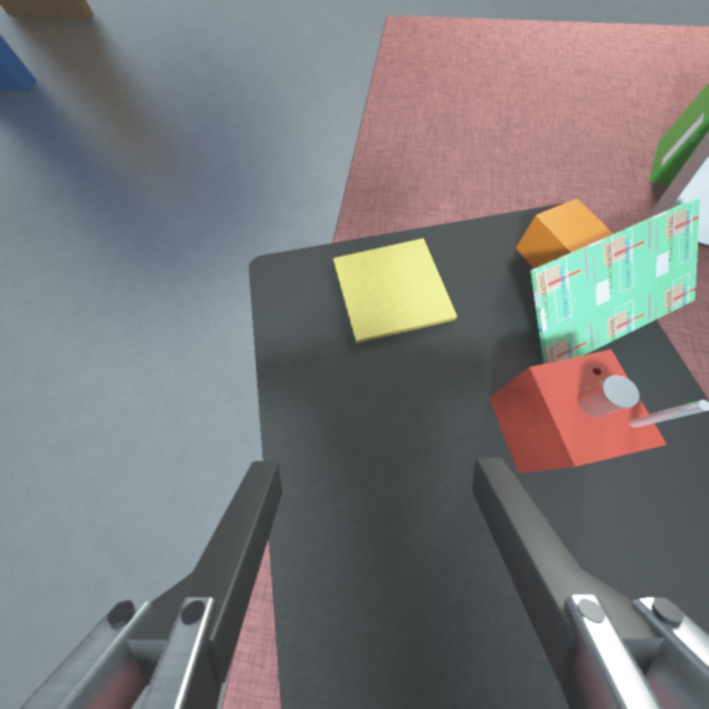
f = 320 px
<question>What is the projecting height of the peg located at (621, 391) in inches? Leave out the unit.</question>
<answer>1</answer>
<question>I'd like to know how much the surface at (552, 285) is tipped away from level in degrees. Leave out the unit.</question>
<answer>43</answer>
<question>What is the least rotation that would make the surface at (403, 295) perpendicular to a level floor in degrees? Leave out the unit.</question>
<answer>90</answer>
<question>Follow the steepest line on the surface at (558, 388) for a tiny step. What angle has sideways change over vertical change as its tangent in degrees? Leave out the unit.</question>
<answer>90</answer>
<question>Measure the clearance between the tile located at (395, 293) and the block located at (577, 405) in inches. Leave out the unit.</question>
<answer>3</answer>
